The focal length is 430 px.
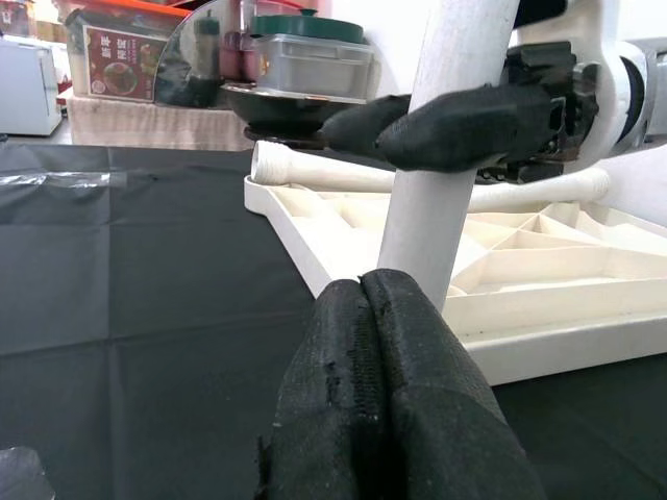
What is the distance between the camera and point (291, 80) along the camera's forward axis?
1.01 meters

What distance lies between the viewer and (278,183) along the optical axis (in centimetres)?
47.3

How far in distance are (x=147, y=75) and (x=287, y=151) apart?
859 mm

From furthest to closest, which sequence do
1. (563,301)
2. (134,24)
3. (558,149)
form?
1. (134,24)
2. (563,301)
3. (558,149)

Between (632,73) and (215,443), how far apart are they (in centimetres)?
26.3

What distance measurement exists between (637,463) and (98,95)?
4.165 ft

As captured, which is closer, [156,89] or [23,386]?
[23,386]

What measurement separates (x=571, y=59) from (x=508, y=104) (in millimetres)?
47

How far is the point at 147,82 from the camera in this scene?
1.13 metres

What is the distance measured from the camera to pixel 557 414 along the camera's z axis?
245mm

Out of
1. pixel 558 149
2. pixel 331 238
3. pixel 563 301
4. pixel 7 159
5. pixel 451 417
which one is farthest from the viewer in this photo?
pixel 7 159

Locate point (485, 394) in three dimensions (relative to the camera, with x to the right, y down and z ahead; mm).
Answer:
(22, 22, 62)

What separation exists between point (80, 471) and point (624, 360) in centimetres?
33.9

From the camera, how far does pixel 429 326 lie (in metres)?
0.07

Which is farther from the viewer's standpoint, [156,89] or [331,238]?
[156,89]

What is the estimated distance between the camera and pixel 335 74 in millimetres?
1052

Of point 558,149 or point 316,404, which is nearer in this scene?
point 316,404

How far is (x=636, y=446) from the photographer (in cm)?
23.1

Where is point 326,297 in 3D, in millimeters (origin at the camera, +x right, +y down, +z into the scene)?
(-2, 10, 83)

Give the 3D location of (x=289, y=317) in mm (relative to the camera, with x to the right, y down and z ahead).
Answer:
(-36, 52, 305)

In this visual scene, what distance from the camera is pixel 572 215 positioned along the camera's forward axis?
0.55 meters

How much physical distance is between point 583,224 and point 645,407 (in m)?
0.33

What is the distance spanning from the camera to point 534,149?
17.7 cm
